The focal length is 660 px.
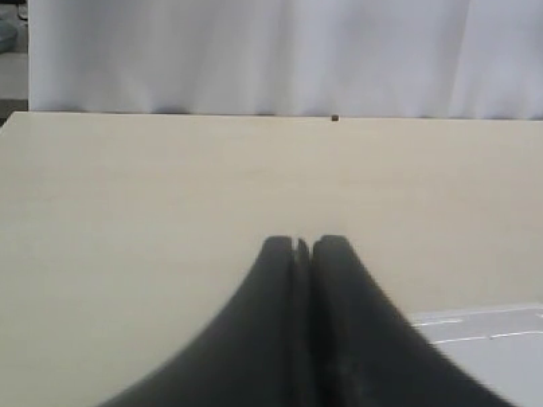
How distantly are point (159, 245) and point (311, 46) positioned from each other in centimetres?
27.1

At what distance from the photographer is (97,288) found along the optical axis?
0.455 meters

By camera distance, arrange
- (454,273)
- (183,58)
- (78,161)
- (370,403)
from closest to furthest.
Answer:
(370,403)
(454,273)
(78,161)
(183,58)

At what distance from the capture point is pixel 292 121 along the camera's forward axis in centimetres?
68.5

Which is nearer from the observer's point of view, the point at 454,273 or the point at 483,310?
the point at 483,310

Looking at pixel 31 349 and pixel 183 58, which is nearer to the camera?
pixel 31 349

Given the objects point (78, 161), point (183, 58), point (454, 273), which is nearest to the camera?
point (454, 273)

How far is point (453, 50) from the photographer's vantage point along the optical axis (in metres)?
0.655

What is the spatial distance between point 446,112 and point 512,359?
1.158ft

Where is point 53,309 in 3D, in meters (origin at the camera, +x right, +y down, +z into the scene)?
(-0.136, 0.065, 0.436)

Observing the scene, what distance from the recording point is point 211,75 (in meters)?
0.669

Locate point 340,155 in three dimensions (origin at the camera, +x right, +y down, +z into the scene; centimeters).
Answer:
(6.6, -4.6, 62.2)

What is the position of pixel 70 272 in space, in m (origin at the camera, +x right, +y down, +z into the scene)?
(-0.136, 0.045, 0.468)

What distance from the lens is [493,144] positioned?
0.647 metres

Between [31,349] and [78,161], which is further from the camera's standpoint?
[78,161]

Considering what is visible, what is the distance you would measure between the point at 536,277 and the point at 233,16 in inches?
14.39

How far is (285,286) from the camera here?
96 mm

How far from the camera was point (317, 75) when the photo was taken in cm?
66.9

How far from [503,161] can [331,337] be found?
0.574 m

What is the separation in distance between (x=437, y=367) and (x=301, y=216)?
1.489 feet

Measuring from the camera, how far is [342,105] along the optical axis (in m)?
0.688

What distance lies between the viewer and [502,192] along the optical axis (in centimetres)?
56.7

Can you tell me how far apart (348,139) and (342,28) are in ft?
0.361
